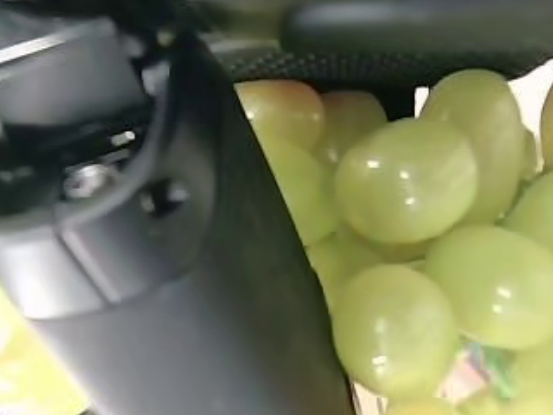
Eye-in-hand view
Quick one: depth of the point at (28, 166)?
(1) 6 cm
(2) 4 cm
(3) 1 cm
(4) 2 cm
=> (1)
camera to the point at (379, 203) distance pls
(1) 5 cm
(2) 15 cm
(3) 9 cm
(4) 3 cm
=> (3)
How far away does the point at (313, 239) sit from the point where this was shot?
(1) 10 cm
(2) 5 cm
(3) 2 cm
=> (1)
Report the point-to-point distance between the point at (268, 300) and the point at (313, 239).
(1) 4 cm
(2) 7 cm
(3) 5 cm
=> (1)
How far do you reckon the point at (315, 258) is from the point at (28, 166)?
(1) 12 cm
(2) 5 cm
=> (2)
